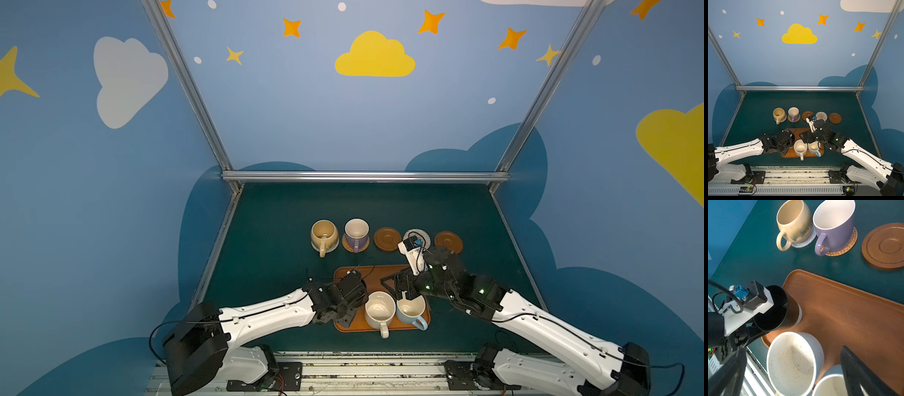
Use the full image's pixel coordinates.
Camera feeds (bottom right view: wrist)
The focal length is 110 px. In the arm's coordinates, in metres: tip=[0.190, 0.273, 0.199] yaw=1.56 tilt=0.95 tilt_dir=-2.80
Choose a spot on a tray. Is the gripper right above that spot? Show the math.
Tray: at (853, 319)
Spot straight below the gripper: (820, 345)
Gap right in the picture: about 0.067 m
Gap up in the picture: about 0.048 m
Picture right, in the arm's axes = (cos(yaw), sin(yaw)) = (cos(1.56), sin(1.56)) = (0.011, 1.000)
Picture up, in the arm's axes = (-sin(yaw), cos(yaw)) = (-1.000, 0.011)
Move = gap right * picture right + gap up * picture up = 0.067 * (0.011, 1.000) + 0.048 * (-1.000, 0.011) = (-0.047, 0.068) m
New position = tip + move = (0.190, 0.273) + (-0.047, 0.068) = (0.143, 0.341) m
Distance to move = sqrt((-0.047)^2 + 0.068^2) = 0.083 m
Lined up (within 0.02 m)? 0.083 >= 0.02, so no
